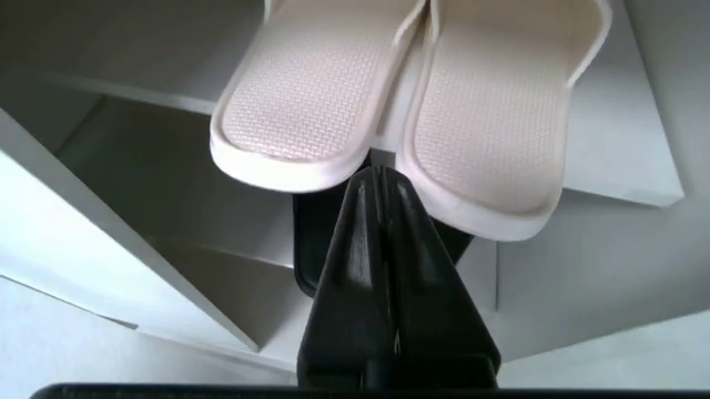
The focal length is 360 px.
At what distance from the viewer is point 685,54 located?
248 mm

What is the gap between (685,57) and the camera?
0.815ft

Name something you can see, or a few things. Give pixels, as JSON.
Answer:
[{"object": "black slippers", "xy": [316, 239]}, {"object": "white slippers", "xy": [311, 100]}]

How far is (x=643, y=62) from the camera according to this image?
0.290 metres
